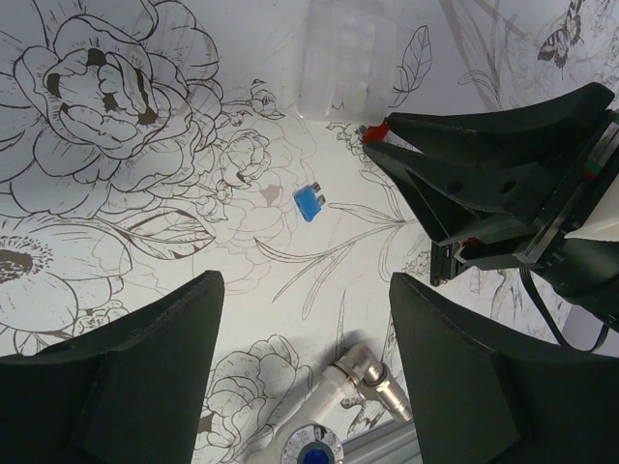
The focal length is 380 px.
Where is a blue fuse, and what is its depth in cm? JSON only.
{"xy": [306, 198], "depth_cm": 23.3}
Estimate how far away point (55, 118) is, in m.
0.15
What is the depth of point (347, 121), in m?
0.24
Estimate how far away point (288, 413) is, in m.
0.29
